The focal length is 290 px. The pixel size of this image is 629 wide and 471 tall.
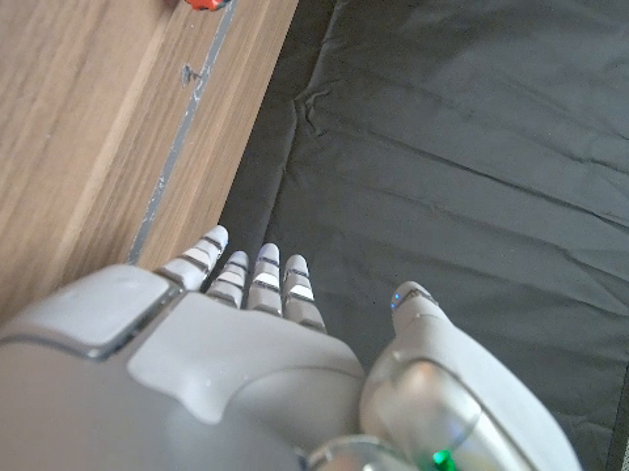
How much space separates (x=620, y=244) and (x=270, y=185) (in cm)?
69.2

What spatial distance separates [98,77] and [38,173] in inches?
2.00

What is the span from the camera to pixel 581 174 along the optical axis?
624 millimetres

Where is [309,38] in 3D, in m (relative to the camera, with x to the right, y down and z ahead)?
(-0.011, -0.337, 0.554)

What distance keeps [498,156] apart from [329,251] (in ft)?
1.225

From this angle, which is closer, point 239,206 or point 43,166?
point 43,166

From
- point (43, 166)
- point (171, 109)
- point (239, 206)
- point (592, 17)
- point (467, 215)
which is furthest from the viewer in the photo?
point (592, 17)

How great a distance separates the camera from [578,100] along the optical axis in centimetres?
64.0

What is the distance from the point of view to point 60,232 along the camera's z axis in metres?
0.137

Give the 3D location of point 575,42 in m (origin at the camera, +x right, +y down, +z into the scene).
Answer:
(0.527, -0.361, 0.652)

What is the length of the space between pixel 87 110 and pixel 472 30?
71.0cm

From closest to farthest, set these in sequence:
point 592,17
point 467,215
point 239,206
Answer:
point 239,206 → point 467,215 → point 592,17

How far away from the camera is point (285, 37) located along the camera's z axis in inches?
21.47

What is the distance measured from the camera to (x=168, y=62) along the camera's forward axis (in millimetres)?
189

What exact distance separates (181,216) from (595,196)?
0.765 meters

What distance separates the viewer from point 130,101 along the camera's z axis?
0.161 metres

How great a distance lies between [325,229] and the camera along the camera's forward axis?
0.520 metres

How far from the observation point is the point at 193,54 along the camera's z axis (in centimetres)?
22.0

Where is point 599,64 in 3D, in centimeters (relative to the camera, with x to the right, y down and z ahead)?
(57.6, -32.0, 65.6)

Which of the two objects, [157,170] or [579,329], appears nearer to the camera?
[157,170]

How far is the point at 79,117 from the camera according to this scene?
5.05 inches

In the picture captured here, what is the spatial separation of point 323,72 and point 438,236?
351mm

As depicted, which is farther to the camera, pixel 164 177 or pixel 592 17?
pixel 592 17
